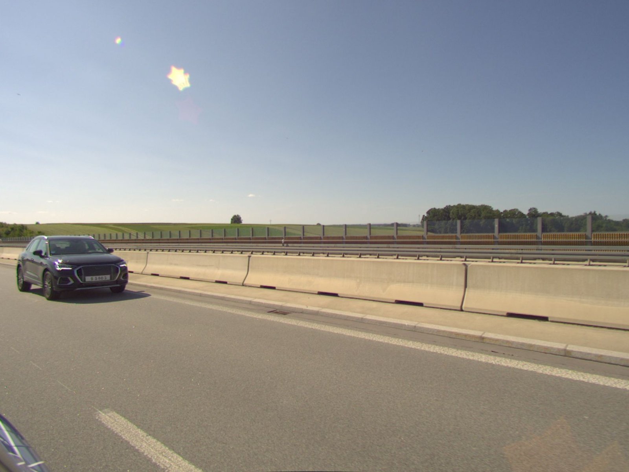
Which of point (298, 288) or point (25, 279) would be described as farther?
point (25, 279)

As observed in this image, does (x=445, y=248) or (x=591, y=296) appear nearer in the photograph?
(x=591, y=296)

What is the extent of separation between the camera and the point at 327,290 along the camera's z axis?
8.71 metres

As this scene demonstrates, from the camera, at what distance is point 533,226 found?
19.5 metres

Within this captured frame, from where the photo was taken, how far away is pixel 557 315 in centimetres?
582

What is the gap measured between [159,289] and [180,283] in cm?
69

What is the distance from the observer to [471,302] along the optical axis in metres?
6.65

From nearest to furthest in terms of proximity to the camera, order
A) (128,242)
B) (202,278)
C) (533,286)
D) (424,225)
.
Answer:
(533,286) → (202,278) → (424,225) → (128,242)

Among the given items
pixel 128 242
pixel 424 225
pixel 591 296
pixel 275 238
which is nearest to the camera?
pixel 591 296

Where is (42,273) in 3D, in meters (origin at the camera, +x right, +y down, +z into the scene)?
(-8.62, 1.16, 12.44)

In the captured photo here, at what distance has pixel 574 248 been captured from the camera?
1720 cm

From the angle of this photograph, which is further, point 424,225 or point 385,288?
point 424,225

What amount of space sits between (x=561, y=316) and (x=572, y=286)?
464 millimetres

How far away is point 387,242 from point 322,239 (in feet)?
17.4

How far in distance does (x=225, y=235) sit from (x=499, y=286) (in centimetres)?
3195

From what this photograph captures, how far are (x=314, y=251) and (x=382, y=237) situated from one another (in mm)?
4901

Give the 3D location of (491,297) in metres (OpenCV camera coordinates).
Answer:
(2.95, 0.99, 6.54)

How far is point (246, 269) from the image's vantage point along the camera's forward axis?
10.9 metres

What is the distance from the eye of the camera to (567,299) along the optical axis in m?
5.87

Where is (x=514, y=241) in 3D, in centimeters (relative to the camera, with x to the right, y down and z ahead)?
(1007, 27, 1975)

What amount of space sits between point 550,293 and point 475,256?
1440cm

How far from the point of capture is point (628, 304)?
537 cm

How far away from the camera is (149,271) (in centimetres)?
1438
